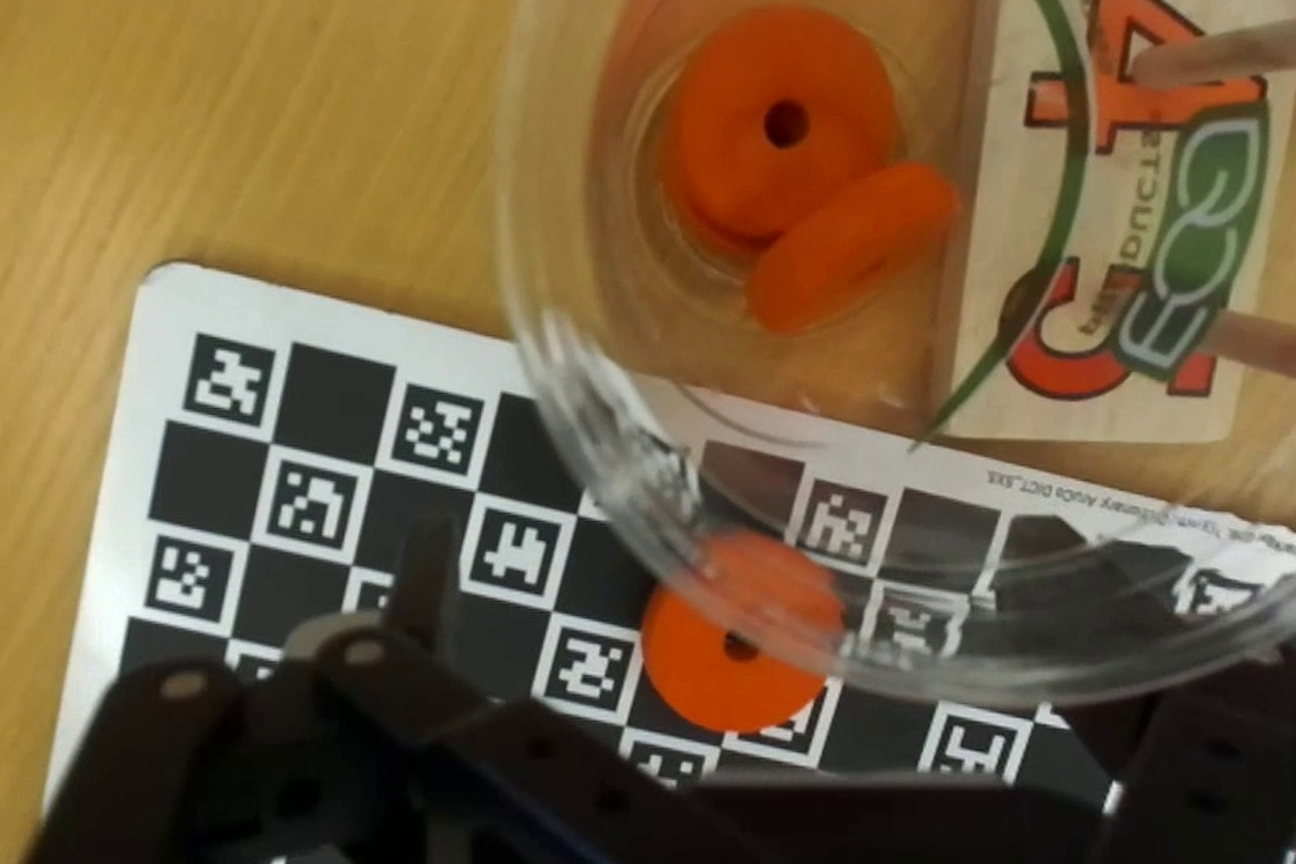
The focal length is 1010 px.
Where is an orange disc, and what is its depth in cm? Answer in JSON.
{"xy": [787, 131], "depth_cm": 16.9}
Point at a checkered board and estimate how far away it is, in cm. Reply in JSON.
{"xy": [327, 416], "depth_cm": 19.0}
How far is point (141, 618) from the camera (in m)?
0.196
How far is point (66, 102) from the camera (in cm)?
18.5
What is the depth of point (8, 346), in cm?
19.5
